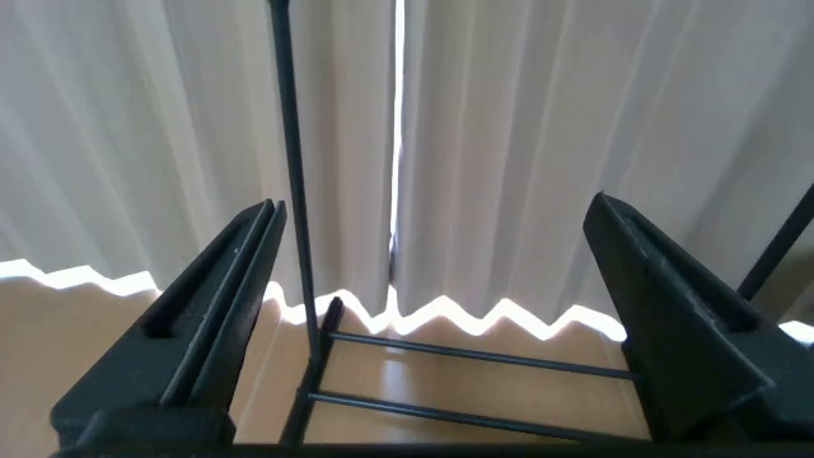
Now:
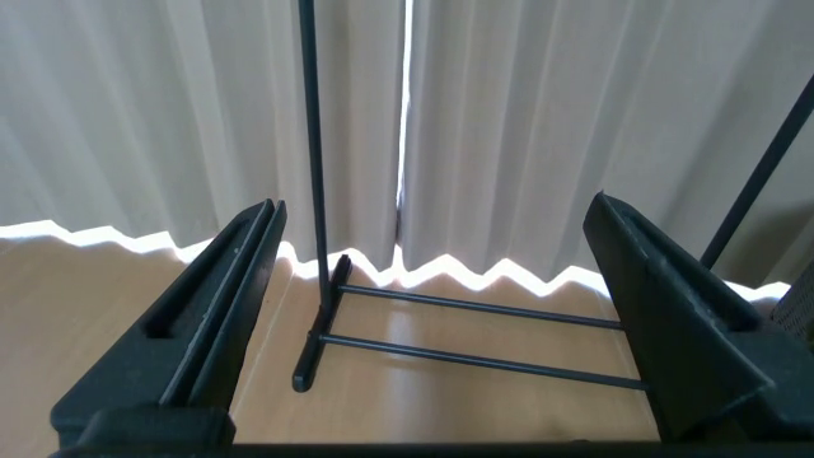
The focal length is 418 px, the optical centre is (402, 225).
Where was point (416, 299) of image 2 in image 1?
[411, 347]
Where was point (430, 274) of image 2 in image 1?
[426, 317]
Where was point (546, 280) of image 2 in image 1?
[549, 322]
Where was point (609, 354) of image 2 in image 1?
[617, 409]
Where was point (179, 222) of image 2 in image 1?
[161, 263]
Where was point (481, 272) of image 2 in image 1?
[480, 315]
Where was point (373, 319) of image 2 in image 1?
[365, 372]
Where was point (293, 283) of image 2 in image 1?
[281, 329]
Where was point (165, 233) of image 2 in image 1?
[146, 273]
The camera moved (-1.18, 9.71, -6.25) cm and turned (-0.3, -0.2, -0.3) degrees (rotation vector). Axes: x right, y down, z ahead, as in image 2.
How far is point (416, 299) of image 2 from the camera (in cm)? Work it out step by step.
Match in image 1: (411, 347)
Lens distortion: small
Corrected for the turn = (411, 347) rotated by (0.3, 0.2, 0.3) degrees = (412, 345)
Disparity in y = 345 − 299 = 46 px
Pixels from centre = 345 − 225 = 120 px
Depth = (focal length × move down − pixels from centre × move ahead) / disparity = (418 × 9.71 − 120 × (-6.25)) / 46 = (4058.78 − (-750)) / 46 = 4808.78 / 46 = 104.5 cm
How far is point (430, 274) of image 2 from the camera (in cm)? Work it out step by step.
Match in image 1: (426, 317)
Lens distortion: small
Corrected for the turn = (426, 317) rotated by (0.3, 0.2, 0.3) degrees = (427, 315)
Disparity in y = 315 − 274 = 41 px
Pixels from centre = 315 − 225 = 90 px
Depth = (focal length × move down − pixels from centre × move ahead) / disparity = (418 × 9.71 − 90 × (-6.25)) / 41 = (4058.78 − (-562.5)) / 41 = 4621.28 / 41 = 112.7 cm
